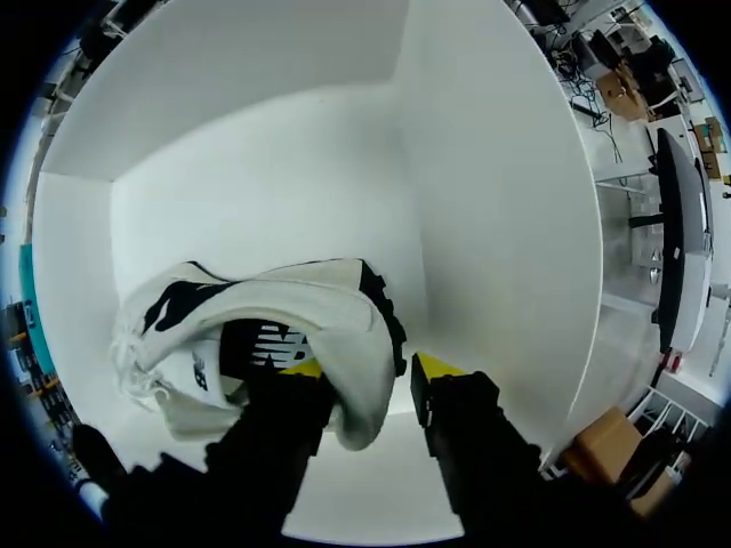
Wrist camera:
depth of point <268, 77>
12.7 cm.
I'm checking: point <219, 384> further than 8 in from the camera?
no
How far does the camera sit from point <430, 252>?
Point <430, 252> sits about 16.1 cm away.
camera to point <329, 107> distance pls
Estimated at 16.1 cm.
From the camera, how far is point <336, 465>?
I'd say 13.7 cm.
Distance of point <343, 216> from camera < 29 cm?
yes
